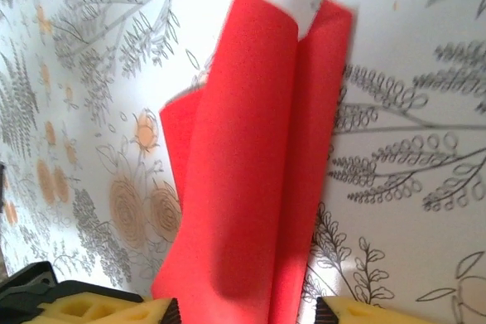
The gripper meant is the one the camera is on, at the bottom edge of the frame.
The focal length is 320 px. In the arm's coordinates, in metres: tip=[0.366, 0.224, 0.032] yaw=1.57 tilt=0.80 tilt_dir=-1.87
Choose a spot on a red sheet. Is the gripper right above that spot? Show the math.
Red sheet: pixel (220, 268)
Where the gripper would land: (258, 305)
Error right in the picture ~ -0.010 m
Error up in the picture ~ 0.011 m
Picture right, in the arm's axes = (cos(yaw), sin(yaw)) = (cos(1.57), sin(1.57)) = (0.001, 1.000)
Picture up, in the arm's axes = (-sin(yaw), cos(yaw)) = (-1.000, 0.001)
Move = error right * picture right + error up * picture up = -0.010 * (0.001, 1.000) + 0.011 * (-1.000, 0.001) = (-0.011, -0.010) m
Target = tip + move = (0.366, 0.224) + (-0.011, -0.010) = (0.355, 0.214) m
Distance to move = sqrt((-0.011)**2 + (-0.010)**2) = 0.015 m
Lined up (within 0.02 m)? 0.015 < 0.02, so yes
